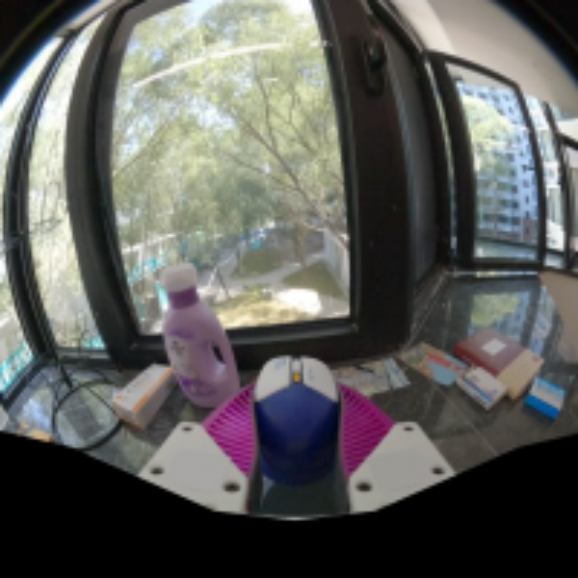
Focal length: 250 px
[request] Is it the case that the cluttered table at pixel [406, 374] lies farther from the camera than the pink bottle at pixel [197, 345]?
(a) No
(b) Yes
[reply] b
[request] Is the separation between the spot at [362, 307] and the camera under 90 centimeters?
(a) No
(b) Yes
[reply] b
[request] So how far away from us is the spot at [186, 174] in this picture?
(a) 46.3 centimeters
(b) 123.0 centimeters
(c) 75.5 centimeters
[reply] a
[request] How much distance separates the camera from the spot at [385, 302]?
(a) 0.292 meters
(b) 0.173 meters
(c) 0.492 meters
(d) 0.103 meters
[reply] c
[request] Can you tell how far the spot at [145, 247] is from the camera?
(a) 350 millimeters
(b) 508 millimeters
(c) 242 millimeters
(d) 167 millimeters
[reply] b
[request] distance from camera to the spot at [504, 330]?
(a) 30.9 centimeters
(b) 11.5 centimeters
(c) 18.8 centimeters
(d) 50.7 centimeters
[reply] d
